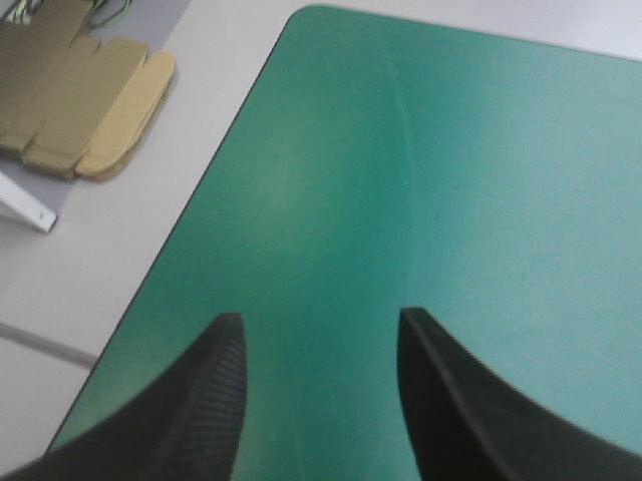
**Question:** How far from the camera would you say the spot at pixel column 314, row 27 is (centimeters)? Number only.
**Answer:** 49.7

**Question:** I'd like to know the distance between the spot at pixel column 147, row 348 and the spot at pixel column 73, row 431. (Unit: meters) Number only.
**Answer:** 0.068

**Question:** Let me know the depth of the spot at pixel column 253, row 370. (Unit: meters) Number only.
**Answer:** 0.340

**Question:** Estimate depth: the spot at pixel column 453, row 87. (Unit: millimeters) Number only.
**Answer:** 442

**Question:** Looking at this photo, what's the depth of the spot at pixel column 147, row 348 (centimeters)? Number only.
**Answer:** 35.5

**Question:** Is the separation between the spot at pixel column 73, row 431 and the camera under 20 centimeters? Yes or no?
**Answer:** no

